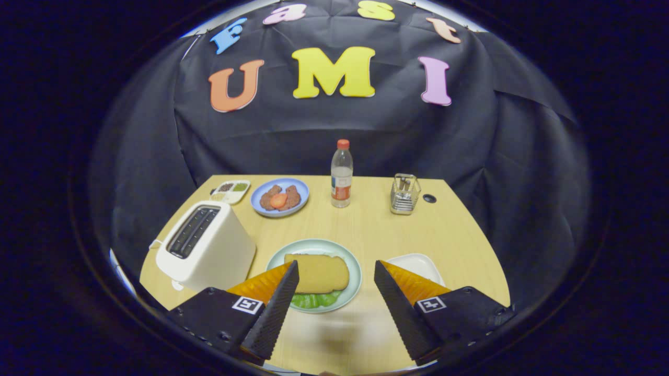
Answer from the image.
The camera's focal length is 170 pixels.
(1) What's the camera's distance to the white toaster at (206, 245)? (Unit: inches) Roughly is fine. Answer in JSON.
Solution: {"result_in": 7}
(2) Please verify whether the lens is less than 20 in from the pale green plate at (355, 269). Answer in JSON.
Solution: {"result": true}
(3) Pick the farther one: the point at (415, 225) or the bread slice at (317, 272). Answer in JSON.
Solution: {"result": "point at (415, 225)"}
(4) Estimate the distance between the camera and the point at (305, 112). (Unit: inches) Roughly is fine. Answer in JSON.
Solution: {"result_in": 26}
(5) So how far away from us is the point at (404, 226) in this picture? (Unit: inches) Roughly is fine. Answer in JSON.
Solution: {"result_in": 18}
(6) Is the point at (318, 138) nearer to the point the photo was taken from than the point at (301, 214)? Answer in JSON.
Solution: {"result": false}
